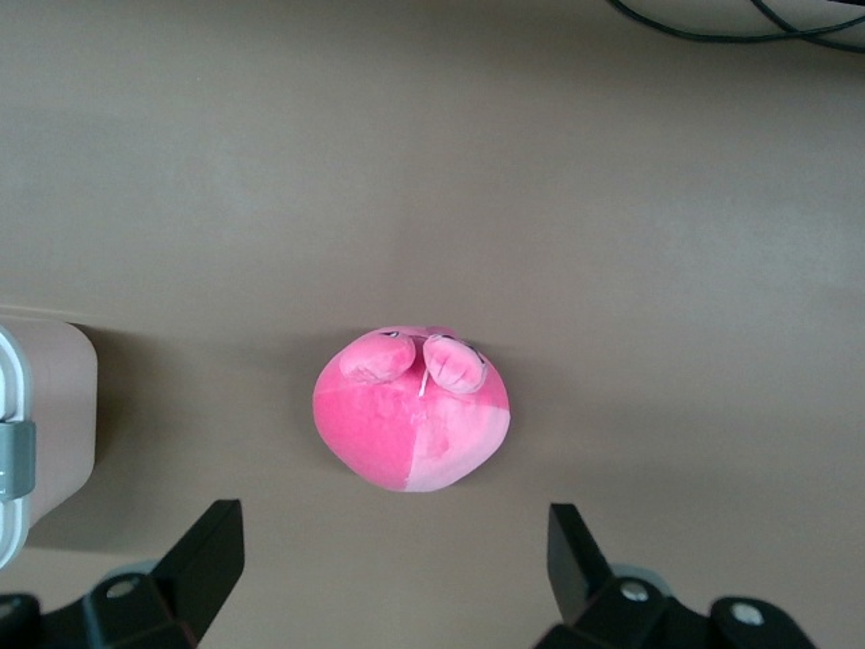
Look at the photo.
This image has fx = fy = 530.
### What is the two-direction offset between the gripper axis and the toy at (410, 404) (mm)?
Left by 8 millimeters; down by 36 millimeters.

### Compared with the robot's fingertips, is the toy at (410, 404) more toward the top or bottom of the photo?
Top.

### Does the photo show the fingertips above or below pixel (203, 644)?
Above.

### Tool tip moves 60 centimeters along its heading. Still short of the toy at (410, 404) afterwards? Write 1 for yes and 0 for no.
0

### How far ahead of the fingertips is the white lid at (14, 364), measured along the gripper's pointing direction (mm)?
268 millimeters.

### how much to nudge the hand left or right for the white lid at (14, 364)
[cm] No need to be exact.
Left by 33 centimeters.

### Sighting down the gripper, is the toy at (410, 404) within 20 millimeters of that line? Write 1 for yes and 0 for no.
0

